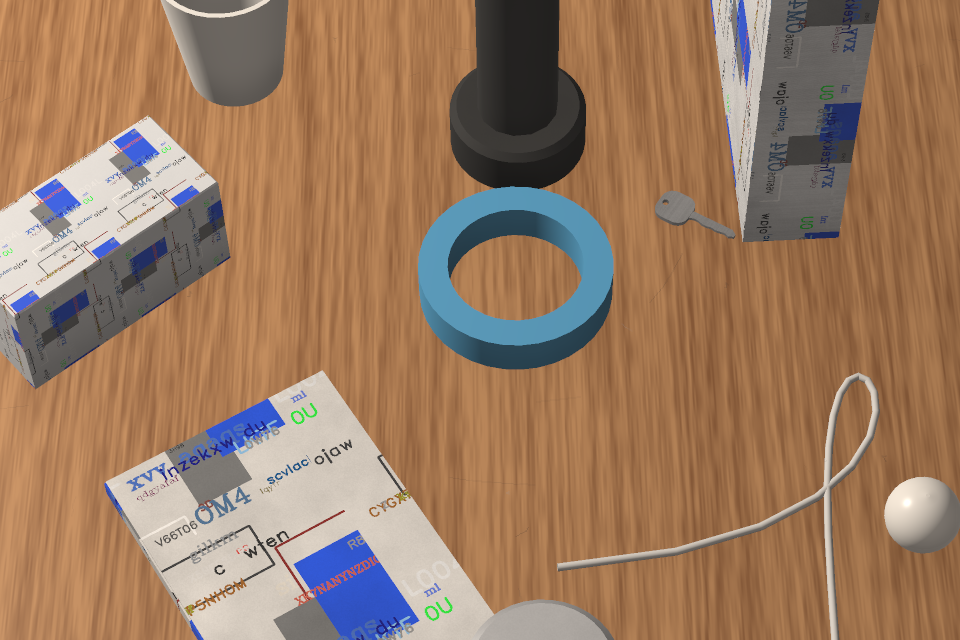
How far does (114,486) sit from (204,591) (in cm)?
8.2

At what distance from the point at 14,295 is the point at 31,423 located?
0.261ft

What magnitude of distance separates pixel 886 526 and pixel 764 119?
22.6cm

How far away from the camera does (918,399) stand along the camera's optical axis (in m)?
1.378

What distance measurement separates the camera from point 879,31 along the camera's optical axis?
5.014 ft

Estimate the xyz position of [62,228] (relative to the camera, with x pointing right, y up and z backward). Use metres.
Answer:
(-0.226, 0.050, -1.364)

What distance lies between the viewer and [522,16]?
1.358m

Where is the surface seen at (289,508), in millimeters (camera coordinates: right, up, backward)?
(-101, -100, -1332)

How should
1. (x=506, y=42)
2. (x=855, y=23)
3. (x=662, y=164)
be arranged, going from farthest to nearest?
1. (x=662, y=164)
2. (x=506, y=42)
3. (x=855, y=23)

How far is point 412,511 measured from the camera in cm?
133.0

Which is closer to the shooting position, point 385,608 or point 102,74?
point 385,608

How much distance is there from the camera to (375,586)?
1.304 metres

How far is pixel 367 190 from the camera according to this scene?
4.807 ft

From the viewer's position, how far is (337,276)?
4.694ft

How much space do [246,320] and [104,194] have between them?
108 millimetres

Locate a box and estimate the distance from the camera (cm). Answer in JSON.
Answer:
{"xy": [104, 248], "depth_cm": 135.6}

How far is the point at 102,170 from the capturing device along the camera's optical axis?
1.386 meters

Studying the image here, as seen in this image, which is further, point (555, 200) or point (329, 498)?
point (555, 200)
